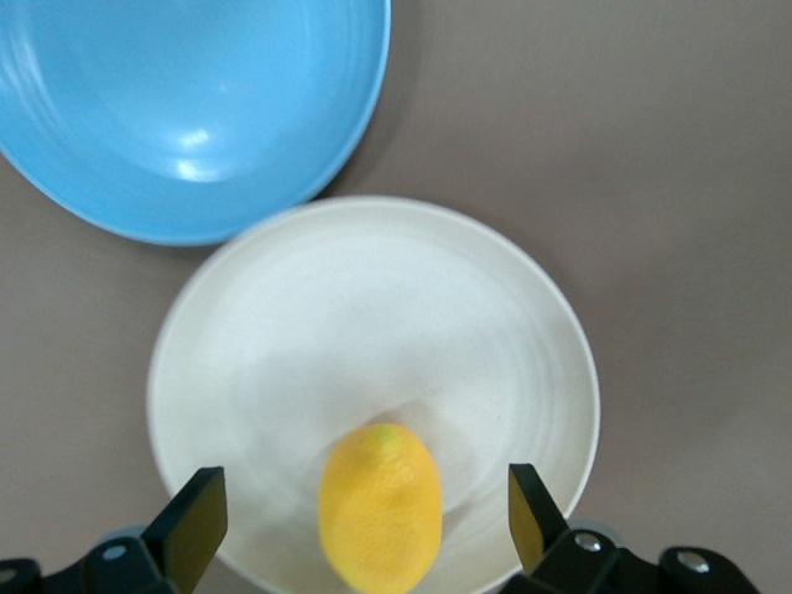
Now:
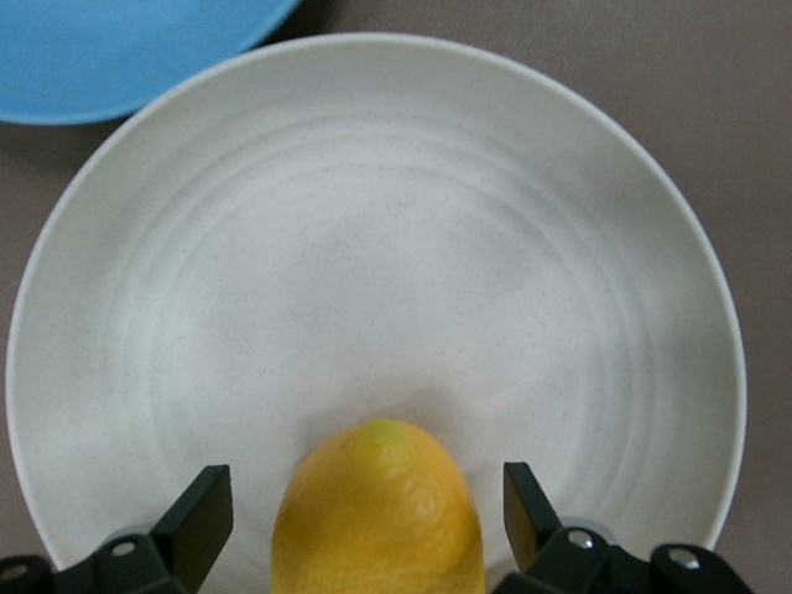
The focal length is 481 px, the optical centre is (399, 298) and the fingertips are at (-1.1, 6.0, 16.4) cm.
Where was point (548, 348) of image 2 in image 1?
[489, 376]
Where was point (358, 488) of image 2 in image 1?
[370, 465]
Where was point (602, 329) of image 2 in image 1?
[523, 366]
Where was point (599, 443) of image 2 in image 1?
[520, 435]
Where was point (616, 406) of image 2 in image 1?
[531, 413]
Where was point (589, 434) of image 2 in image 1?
[514, 430]
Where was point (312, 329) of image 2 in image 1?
[338, 363]
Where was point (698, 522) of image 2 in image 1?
[572, 484]
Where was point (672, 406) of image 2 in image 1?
[563, 414]
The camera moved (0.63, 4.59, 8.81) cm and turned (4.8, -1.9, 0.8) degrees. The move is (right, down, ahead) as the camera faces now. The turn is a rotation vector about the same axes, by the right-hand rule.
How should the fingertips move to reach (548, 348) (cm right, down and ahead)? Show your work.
In image 1: (489, 376)
Lens distortion: small
Without the rotation = (489, 376) rotated by (-4.8, 1.9, -0.8) degrees = (509, 417)
Shift in y = 417 - 348 = 69 px
Pixels from centre = 417 - 298 = 119 px
Depth = (focal length * move down - pixels from centre * move ahead) / shift = (481 * 4.59 - 119 * 8.81) / 69 = (2207.79 - 1048.39) / 69 = 1159.4 / 69 = 16.8 cm
Right of the camera = (x - centre x) * depth / focal length = (548 - 399) * 16.8 / 481 = 5.2 cm
Down from the camera = (y - centre y) * depth / focal length = (348 - 298) * 16.8 / 481 = 1.7 cm
Offset = (right, down, depth) - fingertips = (5.2, 1.7, 16.8) - (-1.1, 6.0, 16.4) = (6.3, -4.3, 0.4) cm
Between the fingers? no
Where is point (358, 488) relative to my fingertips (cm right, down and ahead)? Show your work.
In image 1: (370, 465)
Lens distortion: small
Without the rotation = (370, 465) rotated by (-4.8, 1.9, -0.8) degrees = (388, 512)
Shift in x = 388 - 358 = 30 px
Pixels from centre = 388 - 399 = -11 px
Depth = (focal length * move right - pixels from centre * move ahead) / shift = (481 * 0.63 - (-11) * 8.81) / 30 = (303.03 - (-96.91)) / 30 = 399.94 / 30 = 13.3 cm
Right of the camera = (x - centre x) * depth / focal length = (358 - 399) * 13.3 / 481 = -1.1 cm
Down from the camera = (y - centre y) * depth / focal length = (488 - 298) * 13.3 / 481 = 5.3 cm
Offset = (right, down, depth) - fingertips = (-1.1, 5.3, 13.3) - (-1.1, 6.0, 16.4) = (0.0, -0.7, -3.1) cm
Between the fingers? maybe
